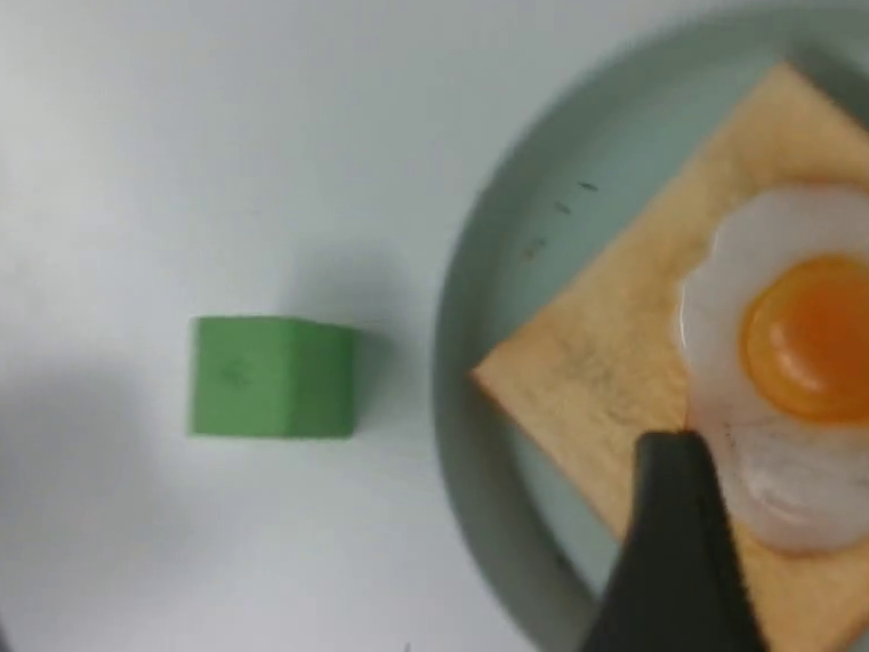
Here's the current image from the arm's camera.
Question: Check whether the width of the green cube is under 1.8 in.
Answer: Yes.

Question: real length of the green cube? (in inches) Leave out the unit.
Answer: 2

